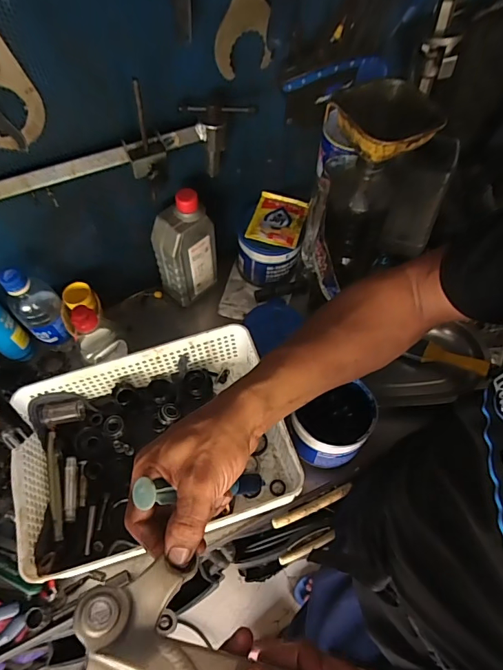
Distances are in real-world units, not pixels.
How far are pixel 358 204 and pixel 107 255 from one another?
0.362m

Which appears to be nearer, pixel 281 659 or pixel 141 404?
pixel 281 659

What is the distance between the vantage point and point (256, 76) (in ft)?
1.790

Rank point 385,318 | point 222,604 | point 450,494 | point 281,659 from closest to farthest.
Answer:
1. point 281,659
2. point 450,494
3. point 385,318
4. point 222,604

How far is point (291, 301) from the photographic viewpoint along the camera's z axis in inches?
28.93

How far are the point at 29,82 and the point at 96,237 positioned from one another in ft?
0.657

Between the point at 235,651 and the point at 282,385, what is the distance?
0.191 metres

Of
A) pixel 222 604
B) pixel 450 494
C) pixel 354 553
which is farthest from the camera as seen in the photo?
pixel 222 604

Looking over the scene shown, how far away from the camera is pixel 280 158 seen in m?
0.672

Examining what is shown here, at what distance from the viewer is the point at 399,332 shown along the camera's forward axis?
0.414m

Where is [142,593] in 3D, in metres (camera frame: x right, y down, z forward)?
(-0.073, 0.173, 0.260)

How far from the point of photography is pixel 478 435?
0.946 ft

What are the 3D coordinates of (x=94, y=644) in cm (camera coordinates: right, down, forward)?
(-9.8, 19.4, 23.8)

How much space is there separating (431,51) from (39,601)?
0.827 metres

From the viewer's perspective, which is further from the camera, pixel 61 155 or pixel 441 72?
pixel 441 72

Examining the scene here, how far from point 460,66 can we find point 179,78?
360 mm

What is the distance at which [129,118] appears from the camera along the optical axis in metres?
0.513

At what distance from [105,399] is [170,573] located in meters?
0.371

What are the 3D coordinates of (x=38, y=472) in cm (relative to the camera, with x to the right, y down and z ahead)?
(-28.1, 18.3, 52.5)

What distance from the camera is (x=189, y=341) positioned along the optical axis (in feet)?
1.899

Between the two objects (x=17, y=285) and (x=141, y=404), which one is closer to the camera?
(x=17, y=285)

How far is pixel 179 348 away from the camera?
582 mm

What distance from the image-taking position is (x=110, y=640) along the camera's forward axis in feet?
0.792
